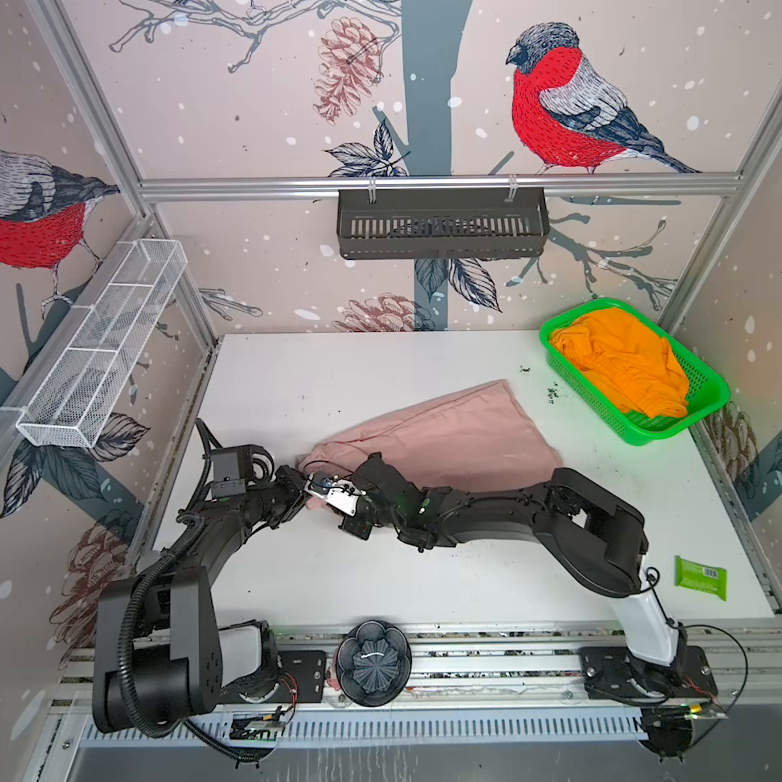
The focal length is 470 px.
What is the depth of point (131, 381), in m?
0.958
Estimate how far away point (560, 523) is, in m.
0.509
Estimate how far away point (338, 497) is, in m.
0.766
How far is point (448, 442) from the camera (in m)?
1.018
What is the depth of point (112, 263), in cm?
86.3
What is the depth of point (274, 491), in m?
0.785
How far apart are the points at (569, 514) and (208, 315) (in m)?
1.013
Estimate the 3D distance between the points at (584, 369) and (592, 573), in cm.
68.5
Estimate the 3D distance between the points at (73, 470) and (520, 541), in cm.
73.0
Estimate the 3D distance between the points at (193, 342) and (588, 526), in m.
1.058
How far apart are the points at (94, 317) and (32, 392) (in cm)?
17.3
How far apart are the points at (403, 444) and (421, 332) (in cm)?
36.8
